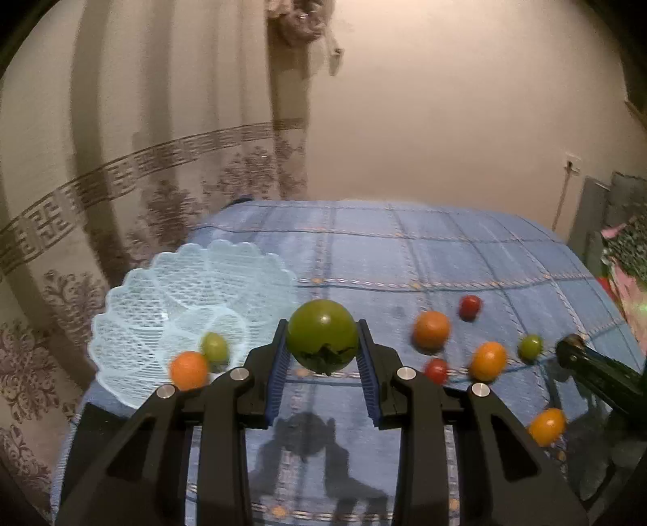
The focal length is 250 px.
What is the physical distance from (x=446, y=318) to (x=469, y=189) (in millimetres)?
1110

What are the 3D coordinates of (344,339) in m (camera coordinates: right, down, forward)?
(0.010, 0.030, 0.099)

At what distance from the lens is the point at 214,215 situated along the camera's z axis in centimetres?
46.6

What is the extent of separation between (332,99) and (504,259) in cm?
97.2

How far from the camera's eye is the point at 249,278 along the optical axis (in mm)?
278

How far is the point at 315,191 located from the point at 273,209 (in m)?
0.715

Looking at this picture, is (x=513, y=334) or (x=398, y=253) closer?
(x=513, y=334)

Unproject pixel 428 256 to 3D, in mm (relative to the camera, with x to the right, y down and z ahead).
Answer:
(164, -14, 357)

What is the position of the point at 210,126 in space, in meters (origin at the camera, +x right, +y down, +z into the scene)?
(-0.263, -0.331, 0.482)

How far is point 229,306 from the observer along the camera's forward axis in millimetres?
274

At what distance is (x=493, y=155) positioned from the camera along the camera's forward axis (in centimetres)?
92.3

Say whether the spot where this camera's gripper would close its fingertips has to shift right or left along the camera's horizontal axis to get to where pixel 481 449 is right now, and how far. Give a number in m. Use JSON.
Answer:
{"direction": "right", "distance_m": 0.041}

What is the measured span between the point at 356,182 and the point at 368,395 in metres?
1.148

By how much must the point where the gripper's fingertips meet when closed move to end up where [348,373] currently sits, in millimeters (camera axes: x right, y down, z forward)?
(25, 62, 78)

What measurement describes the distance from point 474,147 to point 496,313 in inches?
41.30

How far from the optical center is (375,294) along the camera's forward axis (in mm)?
295

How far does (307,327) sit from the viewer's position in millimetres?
99

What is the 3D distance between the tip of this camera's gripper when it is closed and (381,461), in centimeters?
12.2

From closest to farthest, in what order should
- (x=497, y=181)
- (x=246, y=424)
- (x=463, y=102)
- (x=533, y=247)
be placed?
1. (x=246, y=424)
2. (x=533, y=247)
3. (x=463, y=102)
4. (x=497, y=181)

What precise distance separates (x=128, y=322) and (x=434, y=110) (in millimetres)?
1247

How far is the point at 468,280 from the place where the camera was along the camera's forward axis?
1.012 feet

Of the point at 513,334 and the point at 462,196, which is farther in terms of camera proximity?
the point at 462,196

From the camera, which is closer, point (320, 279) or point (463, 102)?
point (320, 279)

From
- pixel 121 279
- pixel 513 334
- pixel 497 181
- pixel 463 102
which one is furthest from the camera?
pixel 497 181

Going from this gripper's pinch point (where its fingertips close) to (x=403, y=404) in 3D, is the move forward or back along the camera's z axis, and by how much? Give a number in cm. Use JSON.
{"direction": "back", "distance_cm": 6.6}

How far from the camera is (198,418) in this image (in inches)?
2.39

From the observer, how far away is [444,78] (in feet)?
2.566
